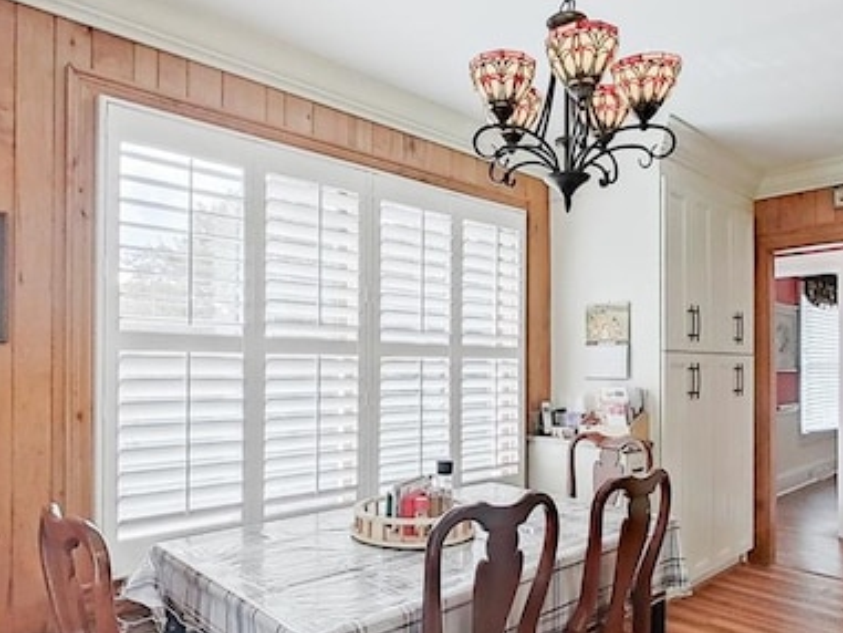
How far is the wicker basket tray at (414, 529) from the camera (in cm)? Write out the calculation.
Endpoints: (352, 513), (474, 537)
Actual size ≈ 39.4 cm
Size in pixels = √((474 - 352)² + (537 - 513)²) = 124 px
Focal length ≈ 680 px
Distance = focal length × actual size / size in pixels = 680 × 39.4 / 124 = 216.1 cm
